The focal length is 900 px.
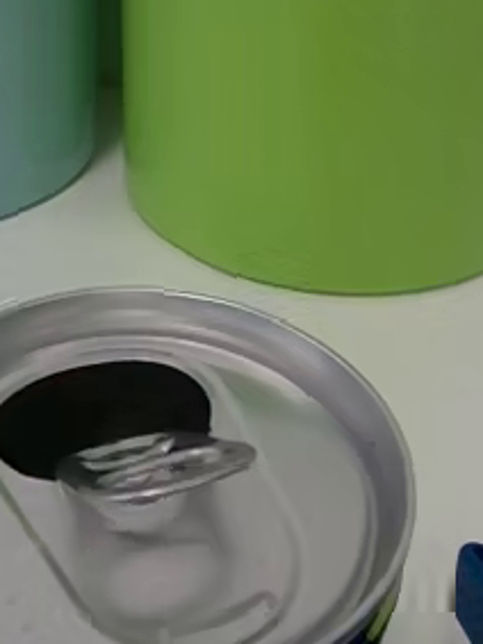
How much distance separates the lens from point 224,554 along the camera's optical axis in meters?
0.079

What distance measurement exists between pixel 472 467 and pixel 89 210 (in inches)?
6.37

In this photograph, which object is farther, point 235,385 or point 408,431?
point 408,431

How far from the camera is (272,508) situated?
0.084 m

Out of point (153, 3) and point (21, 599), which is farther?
point (153, 3)

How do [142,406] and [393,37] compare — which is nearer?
[142,406]

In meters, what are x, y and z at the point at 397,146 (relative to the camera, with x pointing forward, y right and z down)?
(0.264, 0.044, -0.050)

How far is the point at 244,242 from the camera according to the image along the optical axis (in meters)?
0.288

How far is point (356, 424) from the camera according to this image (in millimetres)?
92

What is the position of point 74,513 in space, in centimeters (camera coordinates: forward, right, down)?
(8.1, -1.5, 1.8)

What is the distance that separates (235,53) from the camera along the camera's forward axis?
0.834 feet

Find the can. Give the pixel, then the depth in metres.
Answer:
(140,617), 0.073 metres

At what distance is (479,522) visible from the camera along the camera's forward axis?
22.2 cm

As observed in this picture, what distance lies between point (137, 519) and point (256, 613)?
0.014 meters

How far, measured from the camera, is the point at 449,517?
222 millimetres

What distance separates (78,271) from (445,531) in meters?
0.140

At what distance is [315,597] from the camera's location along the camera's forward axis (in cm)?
7.6

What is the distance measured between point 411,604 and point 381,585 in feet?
0.430
